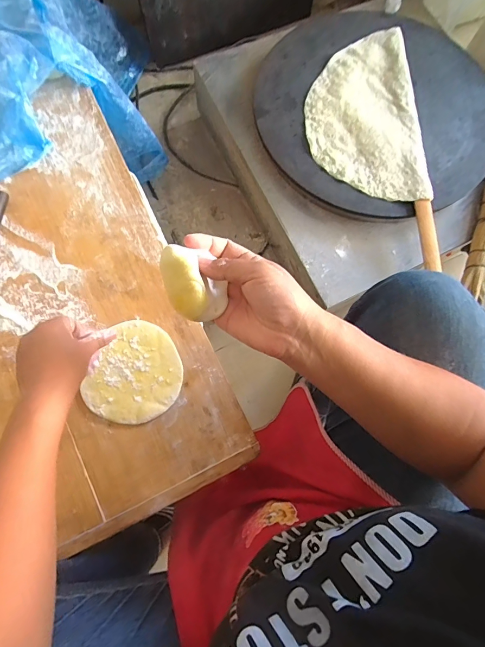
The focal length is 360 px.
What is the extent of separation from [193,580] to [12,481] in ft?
0.85

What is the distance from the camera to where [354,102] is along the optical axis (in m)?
0.75

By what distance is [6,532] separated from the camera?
0.870 feet

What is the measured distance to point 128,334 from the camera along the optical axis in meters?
0.52

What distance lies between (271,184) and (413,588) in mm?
699

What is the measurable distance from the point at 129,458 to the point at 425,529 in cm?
37.3

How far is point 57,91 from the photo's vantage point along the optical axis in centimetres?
62.2

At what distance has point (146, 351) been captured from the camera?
0.52 meters

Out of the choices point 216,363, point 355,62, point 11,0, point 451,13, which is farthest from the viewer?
point 451,13

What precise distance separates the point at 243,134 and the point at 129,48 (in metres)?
0.51

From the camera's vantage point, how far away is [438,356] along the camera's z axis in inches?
14.18

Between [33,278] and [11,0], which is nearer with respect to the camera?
[33,278]

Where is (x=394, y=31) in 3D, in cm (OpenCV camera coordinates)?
(33.8, -65.2, 79.6)

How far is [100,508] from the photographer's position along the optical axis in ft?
1.56

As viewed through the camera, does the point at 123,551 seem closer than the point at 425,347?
No

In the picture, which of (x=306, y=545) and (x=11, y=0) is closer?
(x=306, y=545)

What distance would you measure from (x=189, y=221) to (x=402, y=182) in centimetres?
49.2

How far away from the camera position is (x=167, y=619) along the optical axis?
39.3 cm

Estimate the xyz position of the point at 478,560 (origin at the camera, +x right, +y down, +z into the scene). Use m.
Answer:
(0.143, 0.143, 0.217)

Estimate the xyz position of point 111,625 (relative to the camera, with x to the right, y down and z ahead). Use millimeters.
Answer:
(-138, 318, 376)

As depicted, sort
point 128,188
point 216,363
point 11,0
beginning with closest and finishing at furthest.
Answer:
point 216,363, point 128,188, point 11,0

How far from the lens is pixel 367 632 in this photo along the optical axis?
8.69 inches

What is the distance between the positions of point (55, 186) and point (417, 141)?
2.271ft
